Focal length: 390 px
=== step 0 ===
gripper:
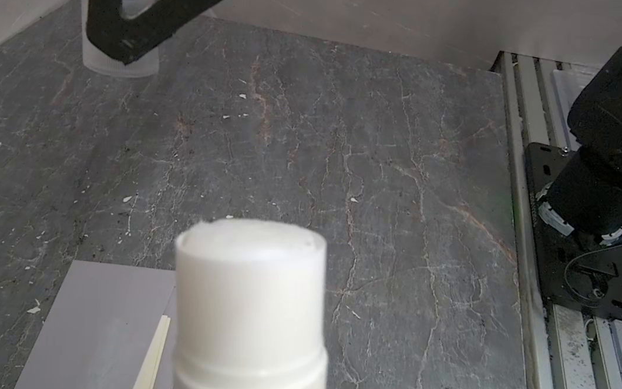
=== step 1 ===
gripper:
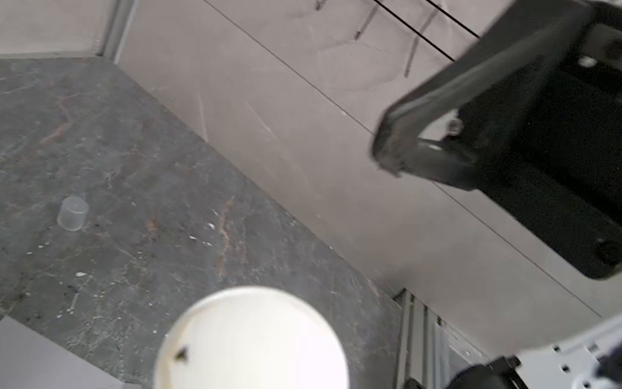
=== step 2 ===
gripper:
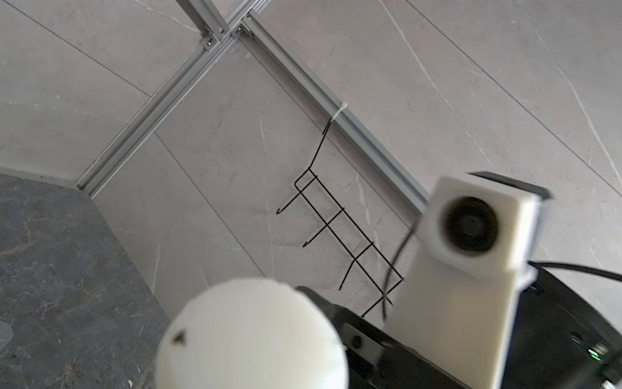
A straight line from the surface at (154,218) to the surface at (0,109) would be 0.333 m long.
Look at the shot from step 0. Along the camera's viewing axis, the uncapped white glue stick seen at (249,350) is 0.052 m out.
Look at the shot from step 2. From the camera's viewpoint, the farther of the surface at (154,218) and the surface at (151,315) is the surface at (154,218).
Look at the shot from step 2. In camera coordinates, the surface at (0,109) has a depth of 0.539 m.
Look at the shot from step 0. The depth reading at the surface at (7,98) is 0.450 m.
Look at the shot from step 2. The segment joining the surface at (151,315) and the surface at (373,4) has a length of 0.663 m.
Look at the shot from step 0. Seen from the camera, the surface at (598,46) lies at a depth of 0.628 m.
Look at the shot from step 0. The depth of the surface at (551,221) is 0.401 m.
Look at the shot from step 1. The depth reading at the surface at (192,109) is 0.771 m.
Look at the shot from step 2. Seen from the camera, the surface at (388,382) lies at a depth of 0.166 m.
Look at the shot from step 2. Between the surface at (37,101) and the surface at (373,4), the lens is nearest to the surface at (37,101).
